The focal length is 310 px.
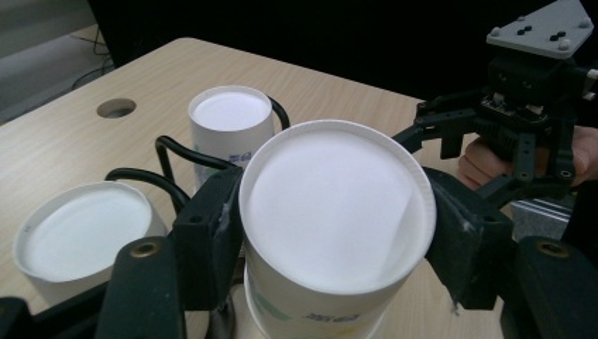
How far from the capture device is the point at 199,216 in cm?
7.2

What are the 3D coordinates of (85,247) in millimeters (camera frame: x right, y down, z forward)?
(-89, 33, 127)

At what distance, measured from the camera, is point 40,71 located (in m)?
1.472

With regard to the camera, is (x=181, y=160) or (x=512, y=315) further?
(x=181, y=160)

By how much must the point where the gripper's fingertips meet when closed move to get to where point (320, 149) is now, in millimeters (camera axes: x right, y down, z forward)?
(-3, -14, -23)

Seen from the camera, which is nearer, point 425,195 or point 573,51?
point 425,195

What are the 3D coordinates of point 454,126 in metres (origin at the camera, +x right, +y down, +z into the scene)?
(0.131, -0.036, 0.257)

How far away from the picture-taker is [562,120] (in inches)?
8.58

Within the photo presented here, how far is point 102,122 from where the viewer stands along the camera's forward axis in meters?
0.396

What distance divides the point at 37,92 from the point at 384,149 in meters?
1.889

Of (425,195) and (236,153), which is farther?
(236,153)

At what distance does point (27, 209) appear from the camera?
0.963 feet

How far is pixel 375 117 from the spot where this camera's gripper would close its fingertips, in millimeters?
372

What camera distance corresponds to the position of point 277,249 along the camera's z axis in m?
0.076

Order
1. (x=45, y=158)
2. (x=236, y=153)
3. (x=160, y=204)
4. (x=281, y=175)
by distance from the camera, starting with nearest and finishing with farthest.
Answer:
(x=281, y=175), (x=236, y=153), (x=160, y=204), (x=45, y=158)

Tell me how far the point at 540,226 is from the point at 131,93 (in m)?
1.464

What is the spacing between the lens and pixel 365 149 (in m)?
0.092

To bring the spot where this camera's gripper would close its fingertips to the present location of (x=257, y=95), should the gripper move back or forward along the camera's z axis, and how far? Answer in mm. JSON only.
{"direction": "forward", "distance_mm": 99}

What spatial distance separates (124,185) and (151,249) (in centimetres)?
9.7

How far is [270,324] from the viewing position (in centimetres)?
9.6

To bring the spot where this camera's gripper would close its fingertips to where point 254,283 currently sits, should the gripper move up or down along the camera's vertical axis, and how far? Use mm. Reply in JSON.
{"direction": "down", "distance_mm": 25}

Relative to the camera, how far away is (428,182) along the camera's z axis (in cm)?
8.4

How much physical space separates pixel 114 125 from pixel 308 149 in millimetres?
391

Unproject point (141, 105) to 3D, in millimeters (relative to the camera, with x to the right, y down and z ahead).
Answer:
(-223, -91, 431)

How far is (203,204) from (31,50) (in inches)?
76.01

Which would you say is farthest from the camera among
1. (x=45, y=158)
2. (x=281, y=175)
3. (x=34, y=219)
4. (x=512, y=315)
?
(x=45, y=158)

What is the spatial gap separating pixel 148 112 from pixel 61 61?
1.598 m
